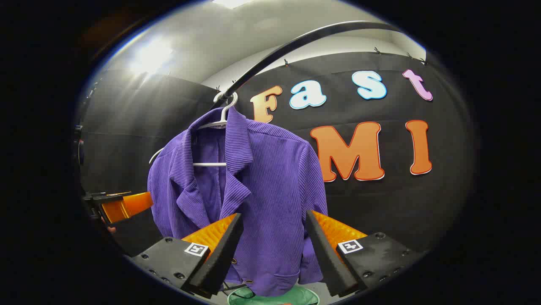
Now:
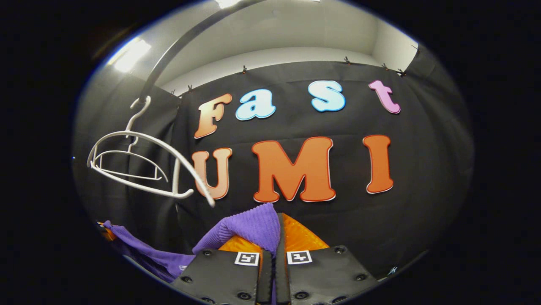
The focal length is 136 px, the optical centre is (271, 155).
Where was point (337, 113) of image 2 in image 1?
[380, 101]
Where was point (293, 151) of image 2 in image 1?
[347, 135]
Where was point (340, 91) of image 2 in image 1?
[380, 80]
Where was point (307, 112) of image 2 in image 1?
[354, 100]
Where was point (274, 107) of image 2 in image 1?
[324, 96]
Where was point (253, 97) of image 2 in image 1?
[303, 88]
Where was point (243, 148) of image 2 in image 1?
[301, 133]
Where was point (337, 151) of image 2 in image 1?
[384, 134]
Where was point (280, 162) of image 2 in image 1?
[336, 144]
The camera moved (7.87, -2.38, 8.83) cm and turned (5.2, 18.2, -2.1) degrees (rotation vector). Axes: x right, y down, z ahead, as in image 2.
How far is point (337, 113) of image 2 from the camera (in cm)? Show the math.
Same point in image 1: (380, 101)
Lens distortion: too large to triangulate
Depth by eye ≈ 58.3 cm
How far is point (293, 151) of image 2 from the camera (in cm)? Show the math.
Same point in image 1: (347, 135)
Lens distortion: too large to triangulate
Depth by eye ≈ 60.2 cm
